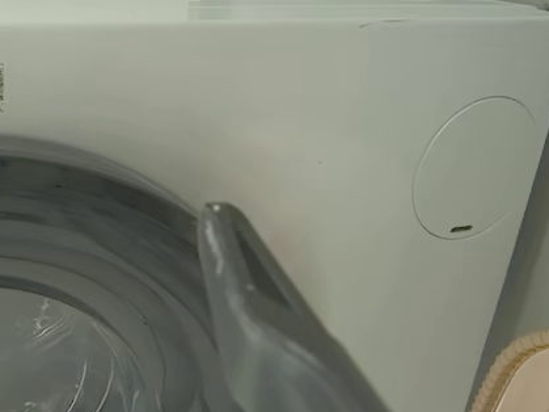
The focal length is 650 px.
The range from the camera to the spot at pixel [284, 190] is 19.2 inches.
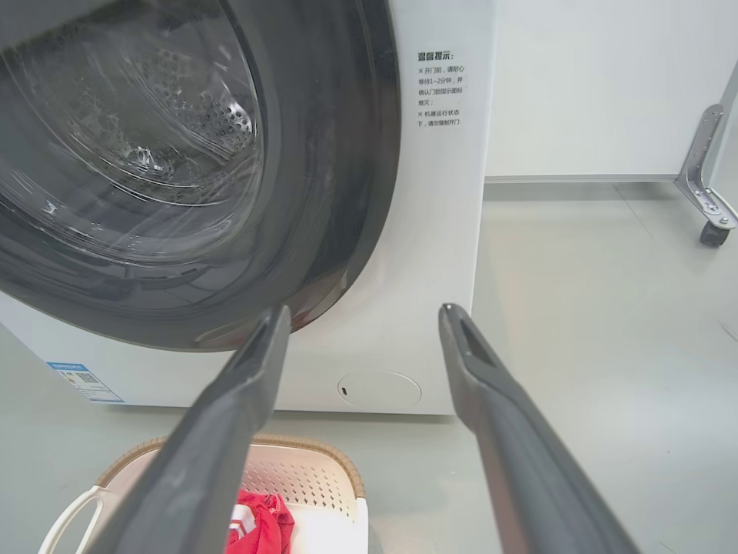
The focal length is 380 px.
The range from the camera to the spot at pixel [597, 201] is 41.0 inches.
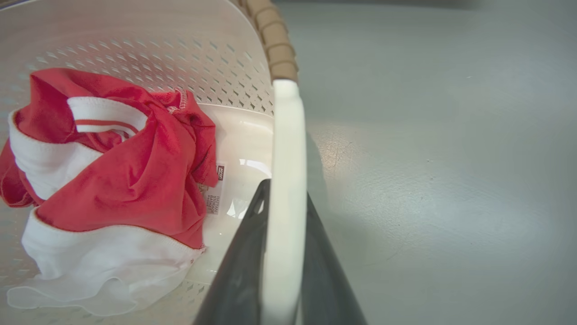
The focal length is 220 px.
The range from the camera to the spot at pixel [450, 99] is 7.5 inches.
